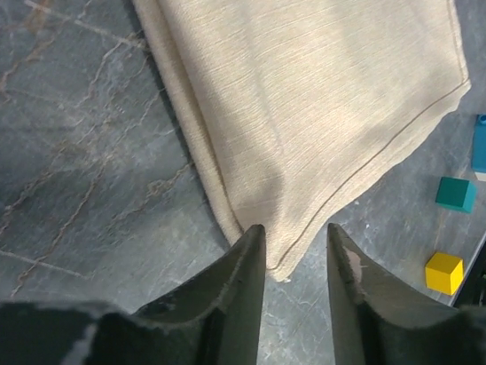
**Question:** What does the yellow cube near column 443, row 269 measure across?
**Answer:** 36 millimetres

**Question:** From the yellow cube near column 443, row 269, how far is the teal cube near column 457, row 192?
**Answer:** 71 millimetres

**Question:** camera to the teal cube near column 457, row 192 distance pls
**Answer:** 340 millimetres

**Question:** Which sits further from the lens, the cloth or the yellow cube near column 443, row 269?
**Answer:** the yellow cube

